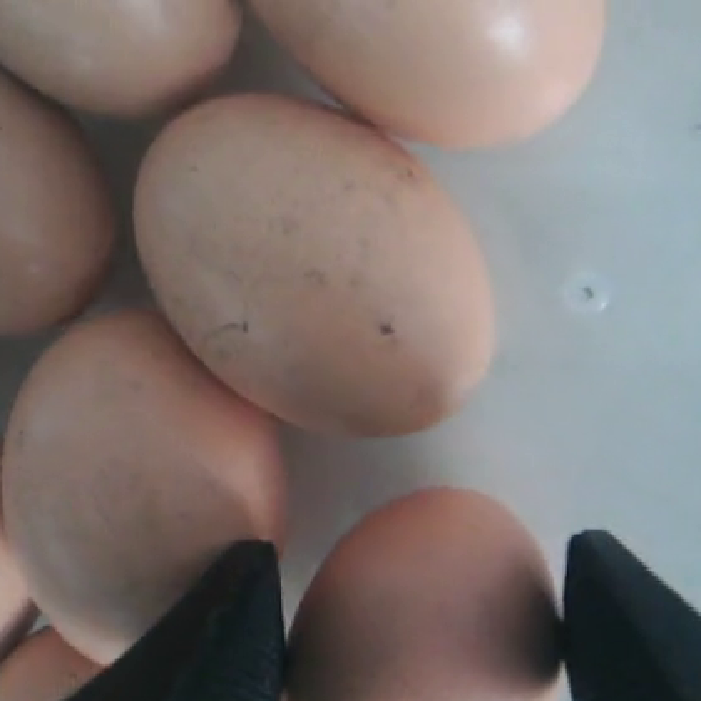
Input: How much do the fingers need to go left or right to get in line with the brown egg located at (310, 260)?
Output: 1.4cm to the left
